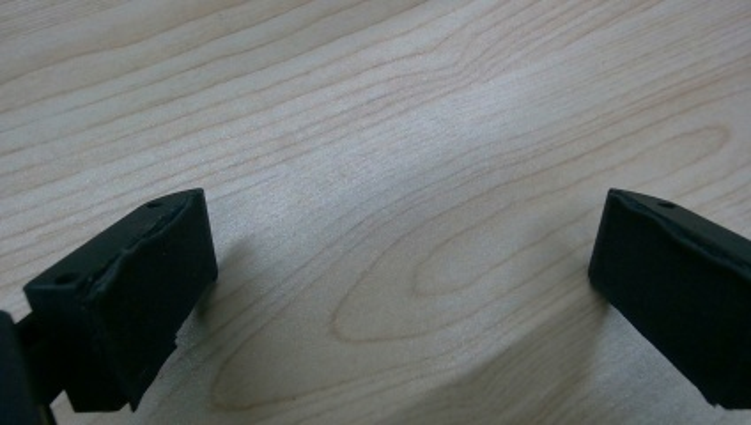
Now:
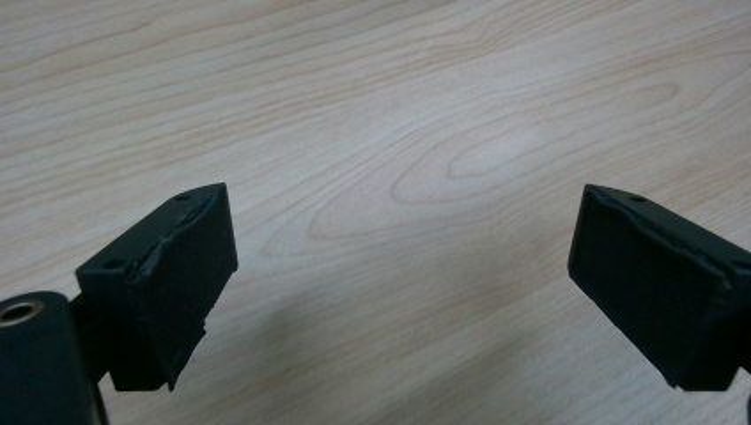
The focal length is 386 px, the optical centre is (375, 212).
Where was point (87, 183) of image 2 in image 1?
out of view
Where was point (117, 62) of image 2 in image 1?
out of view
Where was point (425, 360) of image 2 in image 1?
out of view
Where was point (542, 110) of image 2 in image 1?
[545, 176]
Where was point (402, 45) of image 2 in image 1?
[351, 75]
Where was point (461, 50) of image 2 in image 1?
[433, 81]
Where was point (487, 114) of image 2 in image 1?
[469, 185]
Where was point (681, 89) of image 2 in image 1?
[732, 134]
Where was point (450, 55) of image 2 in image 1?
[418, 90]
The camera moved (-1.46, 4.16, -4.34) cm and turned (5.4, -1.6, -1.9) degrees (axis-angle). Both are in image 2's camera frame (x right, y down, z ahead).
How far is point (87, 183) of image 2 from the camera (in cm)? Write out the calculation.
In image 1: out of view, so can't triangulate
Estimated depth ≈ 13.3 cm
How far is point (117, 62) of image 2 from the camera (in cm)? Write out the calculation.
In image 1: out of view, so can't triangulate
Estimated depth ≈ 16.1 cm
